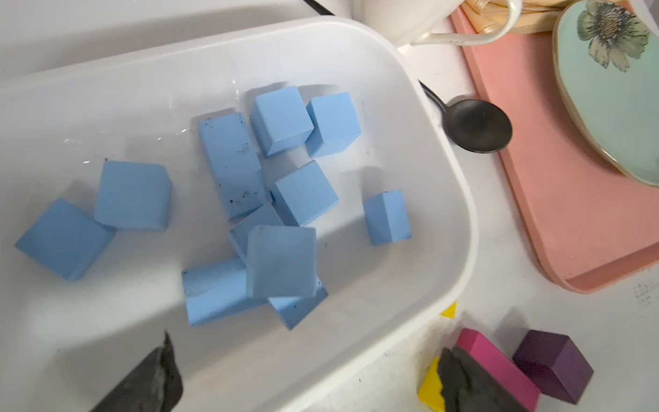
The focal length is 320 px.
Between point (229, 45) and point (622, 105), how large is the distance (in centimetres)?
41.2

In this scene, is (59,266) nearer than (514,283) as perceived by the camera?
Yes

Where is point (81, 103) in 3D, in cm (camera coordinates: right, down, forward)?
(-12.0, -4.6, 14.1)

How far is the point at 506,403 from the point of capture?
7.6cm

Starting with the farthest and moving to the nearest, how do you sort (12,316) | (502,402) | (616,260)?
(616,260) → (12,316) → (502,402)

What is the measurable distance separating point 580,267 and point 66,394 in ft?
1.238

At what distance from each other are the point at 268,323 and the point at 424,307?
0.304ft

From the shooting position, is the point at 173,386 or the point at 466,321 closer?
the point at 173,386

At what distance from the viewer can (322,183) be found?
193 mm

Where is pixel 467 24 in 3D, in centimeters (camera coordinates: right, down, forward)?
(13.3, -16.7, 30.8)

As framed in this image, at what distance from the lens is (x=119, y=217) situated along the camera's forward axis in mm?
154

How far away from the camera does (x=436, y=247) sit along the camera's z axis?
0.645 ft

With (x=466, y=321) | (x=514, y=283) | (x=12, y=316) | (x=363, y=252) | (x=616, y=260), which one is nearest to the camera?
(x=12, y=316)

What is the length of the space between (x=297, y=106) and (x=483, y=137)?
6.34 inches

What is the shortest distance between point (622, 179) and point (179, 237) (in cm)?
41.4

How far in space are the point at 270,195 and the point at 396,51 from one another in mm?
113

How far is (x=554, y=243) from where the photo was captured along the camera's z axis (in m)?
0.291

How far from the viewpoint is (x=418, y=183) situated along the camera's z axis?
209 mm

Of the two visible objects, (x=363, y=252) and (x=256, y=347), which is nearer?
(x=256, y=347)

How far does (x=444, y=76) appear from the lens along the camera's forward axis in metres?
0.291

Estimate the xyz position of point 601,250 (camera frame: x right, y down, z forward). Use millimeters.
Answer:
(244, 36, 309)

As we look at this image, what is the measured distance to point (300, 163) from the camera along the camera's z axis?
0.223 meters

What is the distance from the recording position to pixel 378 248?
0.761ft
